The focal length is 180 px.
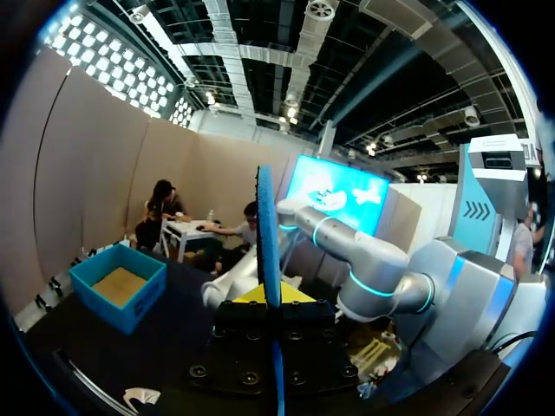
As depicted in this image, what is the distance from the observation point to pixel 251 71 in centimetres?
424.7

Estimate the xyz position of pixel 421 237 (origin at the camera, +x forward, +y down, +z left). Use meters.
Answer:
(2.307, 0.408, -2.405)

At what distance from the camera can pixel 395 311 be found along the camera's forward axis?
34.3cm

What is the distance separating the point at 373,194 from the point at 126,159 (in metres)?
2.863

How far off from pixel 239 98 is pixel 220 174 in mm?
4368

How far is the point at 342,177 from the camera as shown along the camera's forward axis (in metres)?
1.806

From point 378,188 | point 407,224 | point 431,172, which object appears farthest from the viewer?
point 431,172

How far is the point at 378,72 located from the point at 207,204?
436.7cm

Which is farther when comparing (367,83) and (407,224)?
(367,83)

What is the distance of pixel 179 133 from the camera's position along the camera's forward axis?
7.307 feet

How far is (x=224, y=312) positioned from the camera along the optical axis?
0.265 ft

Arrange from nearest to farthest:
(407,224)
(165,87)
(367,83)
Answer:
(407,224) < (367,83) < (165,87)

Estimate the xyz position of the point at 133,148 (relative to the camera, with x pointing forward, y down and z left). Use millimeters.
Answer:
(1659, -789, 1771)

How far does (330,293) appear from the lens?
4.795 feet

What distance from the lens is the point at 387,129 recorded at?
482.5cm

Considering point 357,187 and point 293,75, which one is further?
point 293,75

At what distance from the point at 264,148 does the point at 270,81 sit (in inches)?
157.03

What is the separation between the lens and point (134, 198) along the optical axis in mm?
1943

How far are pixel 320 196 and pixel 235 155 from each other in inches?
50.26

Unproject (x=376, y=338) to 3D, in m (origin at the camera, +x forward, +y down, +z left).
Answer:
(1.683, 1.628, -1.298)

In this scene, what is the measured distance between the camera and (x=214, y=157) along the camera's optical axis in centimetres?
242.6

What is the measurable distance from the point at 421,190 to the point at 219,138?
3573 millimetres
